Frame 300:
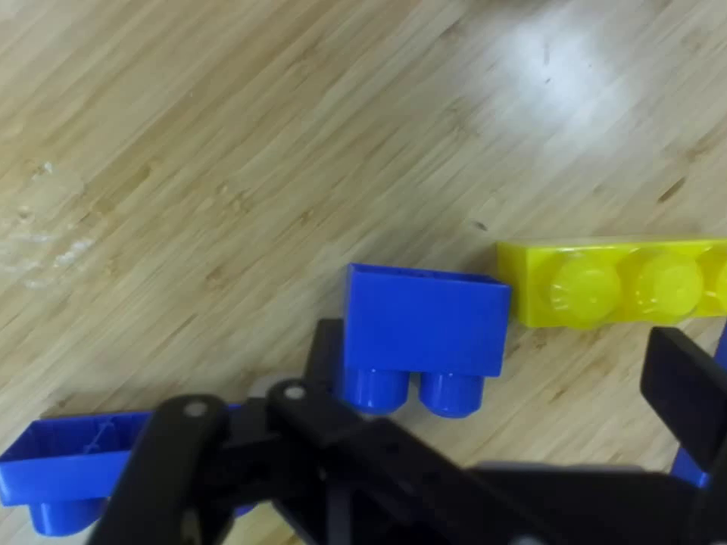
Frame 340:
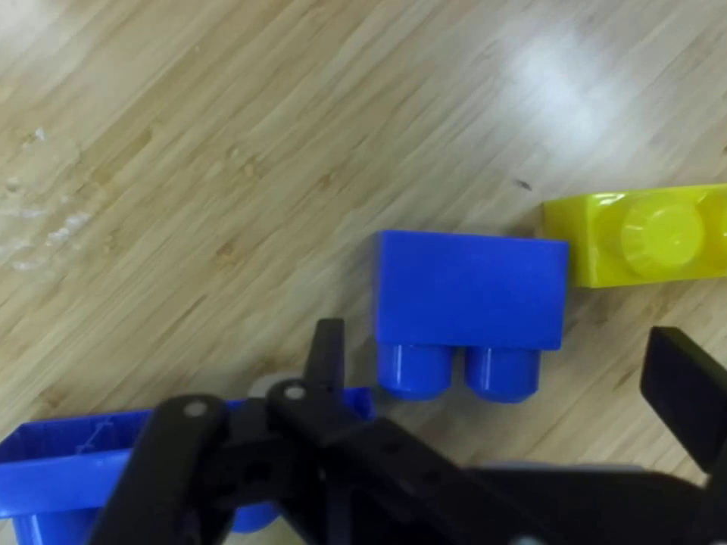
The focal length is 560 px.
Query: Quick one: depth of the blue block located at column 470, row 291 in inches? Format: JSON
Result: {"answer_in": 7}
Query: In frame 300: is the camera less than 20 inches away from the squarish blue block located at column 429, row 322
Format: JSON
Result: {"answer": true}
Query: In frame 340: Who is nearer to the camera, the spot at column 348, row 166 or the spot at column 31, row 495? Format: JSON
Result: {"answer": "spot at column 31, row 495"}
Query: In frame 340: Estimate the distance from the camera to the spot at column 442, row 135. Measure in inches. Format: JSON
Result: {"answer_in": 8}
